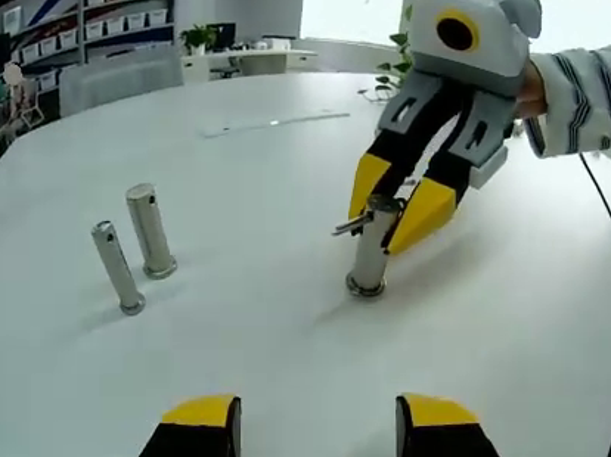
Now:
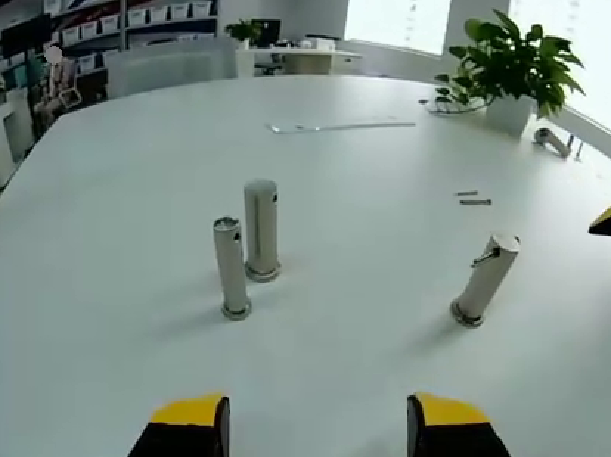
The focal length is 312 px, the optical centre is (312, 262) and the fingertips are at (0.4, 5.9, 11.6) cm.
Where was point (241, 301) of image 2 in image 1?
[133, 297]
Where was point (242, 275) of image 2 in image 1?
[129, 274]
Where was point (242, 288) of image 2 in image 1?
[132, 285]
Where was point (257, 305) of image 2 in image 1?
[152, 300]
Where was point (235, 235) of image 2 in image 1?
[108, 236]
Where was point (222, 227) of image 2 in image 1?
[100, 230]
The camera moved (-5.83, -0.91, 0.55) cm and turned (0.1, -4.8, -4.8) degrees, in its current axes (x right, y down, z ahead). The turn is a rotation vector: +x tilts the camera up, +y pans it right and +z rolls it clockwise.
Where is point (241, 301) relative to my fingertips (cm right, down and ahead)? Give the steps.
Match in image 1: (133, 297)
Lens distortion: too large to triangulate
Estimated depth ≈ 17.7 cm
Right of the camera = (x − centre x) × depth / focal length = (241 − 312) × 17.7 / 312 = -4.0 cm
Down from the camera = (y − centre y) × depth / focal length = (301 − 262) × 17.7 / 312 = 2.2 cm
Offset = (right, down, depth) − fingertips = (-4.0, 2.2, 17.7) − (0.4, 5.9, 11.6) = (-4.4, -3.7, 6.1) cm
Would the fingertips close on that exact spot? no
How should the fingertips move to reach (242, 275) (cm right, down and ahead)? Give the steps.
Match in image 1: (129, 274)
Lens distortion: too large to triangulate
Estimated depth ≈ 16.6 cm
Right of the camera = (x − centre x) × depth / focal length = (242 − 312) × 16.6 / 312 = -3.7 cm
Down from the camera = (y − centre y) × depth / focal length = (275 − 262) × 16.6 / 312 = 0.7 cm
Offset = (right, down, depth) − fingertips = (-3.7, 0.7, 16.6) − (0.4, 5.9, 11.6) = (-4.1, -5.2, 5.0) cm
Would the fingertips close on that exact spot? no
